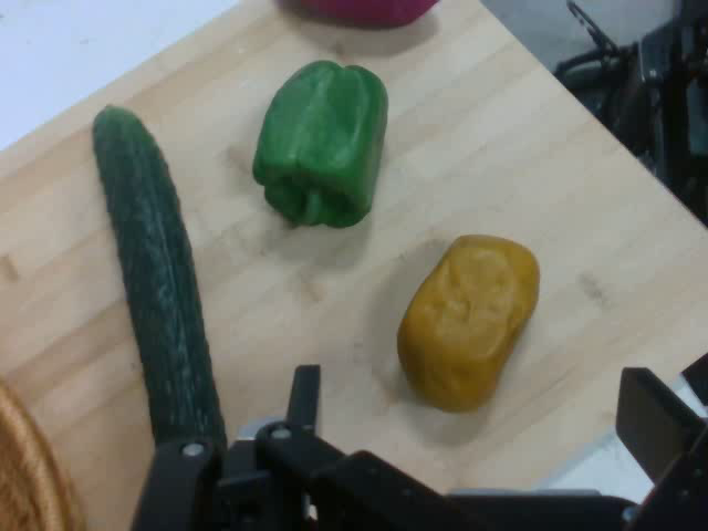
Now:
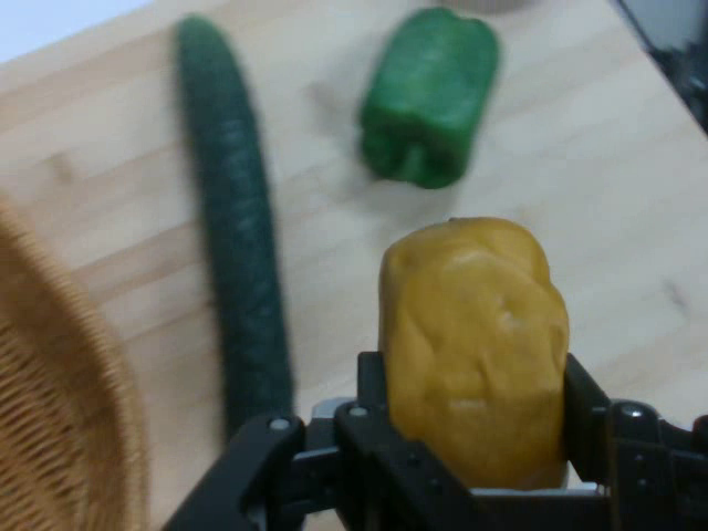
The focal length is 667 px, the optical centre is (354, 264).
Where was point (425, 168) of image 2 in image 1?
[328, 210]
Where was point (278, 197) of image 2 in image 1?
[202, 261]
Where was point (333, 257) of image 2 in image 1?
[258, 309]
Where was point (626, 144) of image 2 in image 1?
[531, 152]
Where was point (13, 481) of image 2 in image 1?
out of view
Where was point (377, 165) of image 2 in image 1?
[287, 214]
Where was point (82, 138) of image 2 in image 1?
[22, 237]
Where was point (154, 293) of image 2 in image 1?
[96, 370]
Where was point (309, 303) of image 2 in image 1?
[239, 357]
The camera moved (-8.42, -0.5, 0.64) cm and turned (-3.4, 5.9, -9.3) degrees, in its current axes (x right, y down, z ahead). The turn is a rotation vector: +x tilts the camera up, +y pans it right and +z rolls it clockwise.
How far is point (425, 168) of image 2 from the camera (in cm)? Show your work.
Same point in image 1: (328, 210)
Lens distortion: small
Without the rotation = (328, 210) rotated by (3.4, -5.9, 9.3) degrees = (271, 160)
Parallax in x = 271 - 425 = -154 px
Pixels from centre = 271 - 354 = -83 px
Depth = (focal length * move right - pixels from centre * move ahead) / parallax = (667 * (-8.42) - (-83) * 0.64) / (-154) = (-5616.14 - (-53.12)) / (-154) = -5563.02 / (-154) = 36.1 cm
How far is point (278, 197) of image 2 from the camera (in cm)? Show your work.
Same point in image 1: (202, 261)
Lens distortion: small
Without the rotation = (202, 261) rotated by (3.4, -5.9, 9.3) degrees = (133, 190)
Parallax in x = 133 - 278 = -145 px
Pixels from centre = 133 - 354 = -221 px
Depth = (focal length * move right - pixels from centre * move ahead) / parallax = (667 * (-8.42) - (-221) * 0.64) / (-145) = (-5616.14 - (-141.44)) / (-145) = -5474.7 / (-145) = 37.8 cm
